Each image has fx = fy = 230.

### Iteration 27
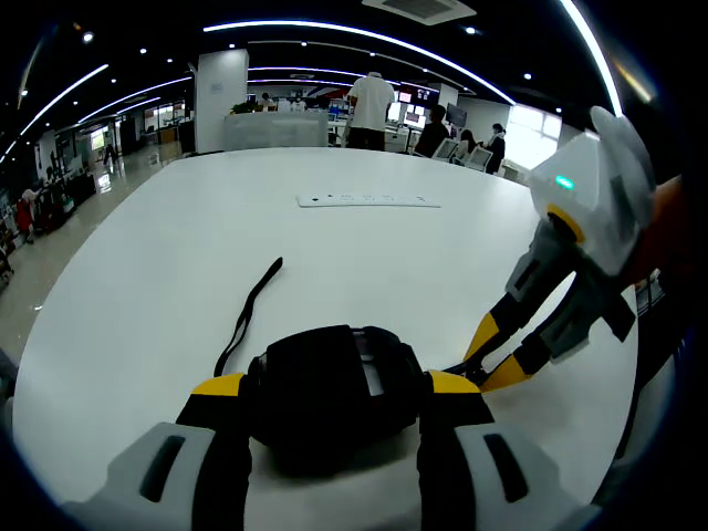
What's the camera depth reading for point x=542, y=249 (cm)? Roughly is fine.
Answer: around 13 cm
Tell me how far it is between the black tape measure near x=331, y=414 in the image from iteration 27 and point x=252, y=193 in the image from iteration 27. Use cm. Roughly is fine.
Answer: around 43 cm
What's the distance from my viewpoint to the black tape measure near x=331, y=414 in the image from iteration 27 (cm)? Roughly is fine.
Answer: around 7 cm

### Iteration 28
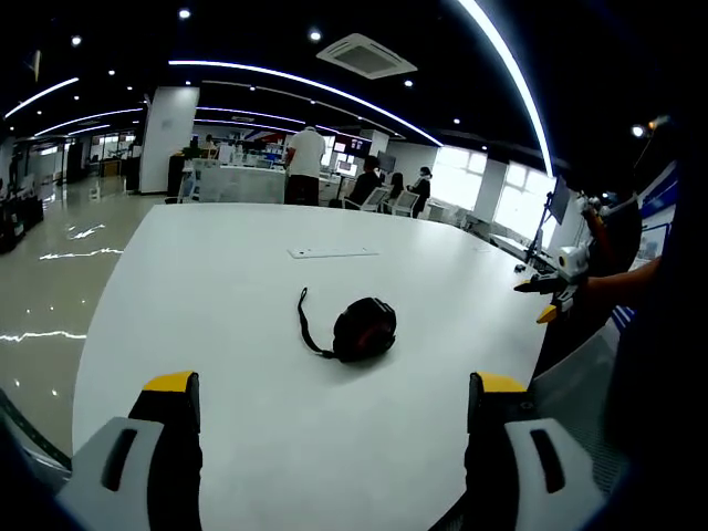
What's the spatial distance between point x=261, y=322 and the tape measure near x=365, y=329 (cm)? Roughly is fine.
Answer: around 16 cm
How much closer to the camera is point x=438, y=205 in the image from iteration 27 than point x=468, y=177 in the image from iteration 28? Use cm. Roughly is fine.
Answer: 512 cm
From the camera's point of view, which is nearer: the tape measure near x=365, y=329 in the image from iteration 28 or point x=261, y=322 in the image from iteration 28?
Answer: the tape measure near x=365, y=329 in the image from iteration 28
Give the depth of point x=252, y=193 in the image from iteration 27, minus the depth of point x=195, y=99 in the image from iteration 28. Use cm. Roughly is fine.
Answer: -298 cm
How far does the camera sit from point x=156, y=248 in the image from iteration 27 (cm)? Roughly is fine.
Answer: around 24 cm
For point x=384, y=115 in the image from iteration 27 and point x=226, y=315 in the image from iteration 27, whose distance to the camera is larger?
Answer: point x=384, y=115 in the image from iteration 27
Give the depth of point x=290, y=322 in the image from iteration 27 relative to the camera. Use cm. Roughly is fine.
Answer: around 19 cm
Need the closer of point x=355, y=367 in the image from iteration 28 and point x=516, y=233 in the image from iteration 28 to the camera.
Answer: point x=355, y=367 in the image from iteration 28
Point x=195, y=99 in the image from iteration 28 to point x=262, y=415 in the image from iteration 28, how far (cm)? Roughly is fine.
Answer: around 621 cm
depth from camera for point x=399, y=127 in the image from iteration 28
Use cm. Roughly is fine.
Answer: around 591 cm
